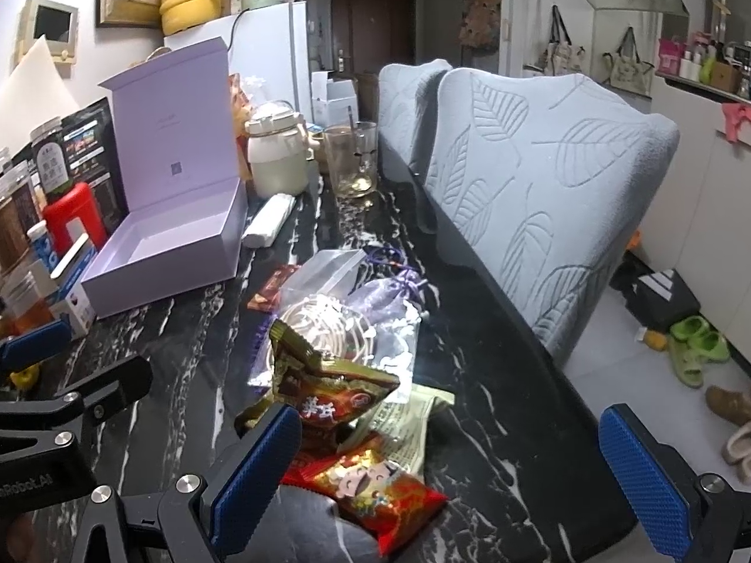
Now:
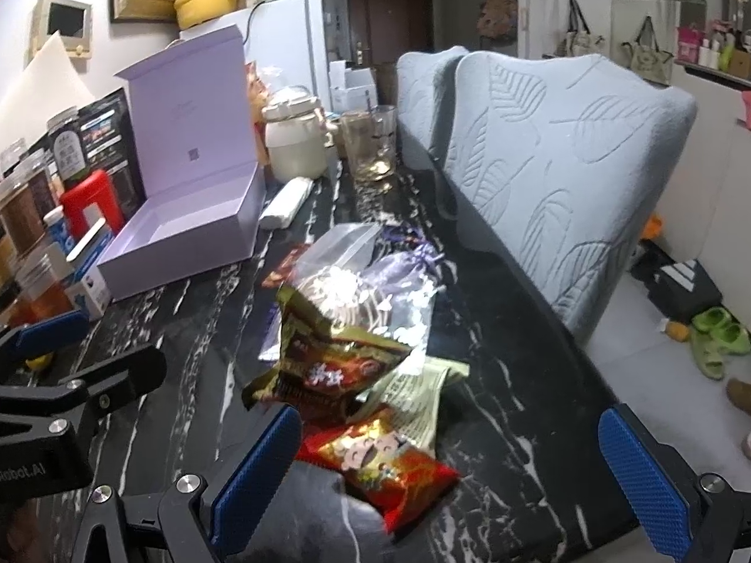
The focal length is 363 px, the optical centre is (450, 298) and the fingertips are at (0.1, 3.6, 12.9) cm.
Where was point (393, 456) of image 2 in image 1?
[385, 484]
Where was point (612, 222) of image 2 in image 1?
[592, 247]
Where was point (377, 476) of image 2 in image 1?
[371, 503]
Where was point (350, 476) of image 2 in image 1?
[345, 503]
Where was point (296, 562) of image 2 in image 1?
out of view
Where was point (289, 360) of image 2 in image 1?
[282, 395]
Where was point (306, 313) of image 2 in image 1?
[298, 348]
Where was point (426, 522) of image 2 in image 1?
[417, 543]
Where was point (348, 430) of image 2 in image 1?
[340, 459]
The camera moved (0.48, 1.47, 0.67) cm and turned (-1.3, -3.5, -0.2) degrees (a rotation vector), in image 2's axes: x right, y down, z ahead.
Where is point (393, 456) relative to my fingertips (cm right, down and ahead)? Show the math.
Match in image 1: (385, 484)
Lens distortion: too large to triangulate
Depth ≈ 16.6 cm
Right of the camera ≈ -2.8 cm
Down from the camera ≈ 7.8 cm
Offset = (right, down, depth) − fingertips = (-2.8, 7.8, 16.6) − (0.1, 3.6, 12.9) = (-2.9, 4.2, 3.7) cm
Between the fingers? no
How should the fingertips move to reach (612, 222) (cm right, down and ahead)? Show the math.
Match in image 1: (592, 247)
Lens distortion: too large to triangulate
Depth ≈ 29.2 cm
Right of the camera ≈ 14.2 cm
Down from the camera ≈ -6.7 cm
Offset = (right, down, depth) − fingertips = (14.2, -6.7, 29.2) − (0.1, 3.6, 12.9) = (14.1, -10.3, 16.3) cm
Between the fingers? no
